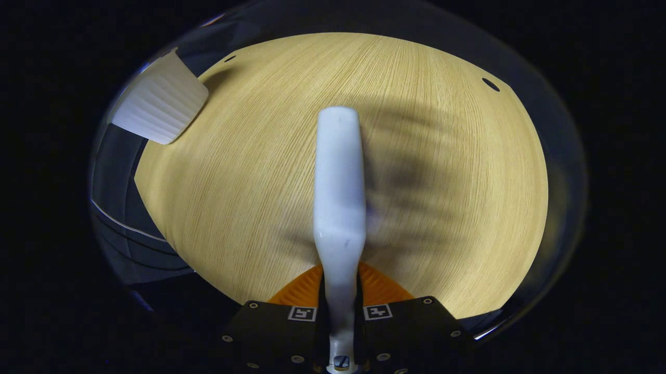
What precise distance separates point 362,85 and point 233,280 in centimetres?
30.8

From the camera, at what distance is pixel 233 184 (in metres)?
0.161

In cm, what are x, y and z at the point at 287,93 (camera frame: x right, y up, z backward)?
(-5.7, 13.8, -16.9)

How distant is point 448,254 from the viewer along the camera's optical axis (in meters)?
0.124

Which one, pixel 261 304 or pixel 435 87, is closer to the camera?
pixel 261 304

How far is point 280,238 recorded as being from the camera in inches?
5.78

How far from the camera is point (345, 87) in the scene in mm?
161

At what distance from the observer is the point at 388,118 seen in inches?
5.88

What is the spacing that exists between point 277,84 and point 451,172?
246 millimetres

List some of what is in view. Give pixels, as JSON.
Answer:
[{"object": "broom", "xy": [339, 192]}, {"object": "bin", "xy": [158, 104]}]

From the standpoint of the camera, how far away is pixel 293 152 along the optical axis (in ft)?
0.512

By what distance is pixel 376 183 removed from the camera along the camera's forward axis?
0.143 metres

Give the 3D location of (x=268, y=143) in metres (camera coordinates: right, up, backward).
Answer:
(-0.069, 0.058, -0.162)

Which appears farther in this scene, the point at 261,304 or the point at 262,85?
the point at 262,85

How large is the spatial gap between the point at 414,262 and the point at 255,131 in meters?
0.229

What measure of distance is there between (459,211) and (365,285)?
0.387ft

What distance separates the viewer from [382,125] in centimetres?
14.9

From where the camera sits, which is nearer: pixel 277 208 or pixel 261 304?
pixel 261 304
